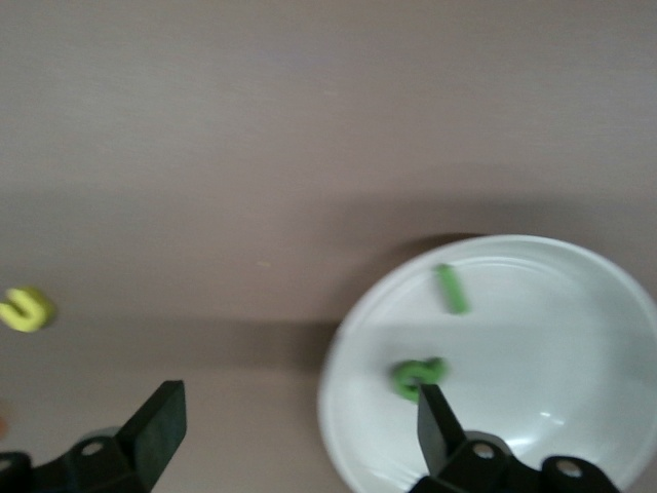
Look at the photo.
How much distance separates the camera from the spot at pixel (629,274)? 0.234 m
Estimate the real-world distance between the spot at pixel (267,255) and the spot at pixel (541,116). 0.172 m
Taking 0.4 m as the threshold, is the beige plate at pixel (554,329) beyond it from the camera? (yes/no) no
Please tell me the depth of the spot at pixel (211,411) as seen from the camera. 0.262 m
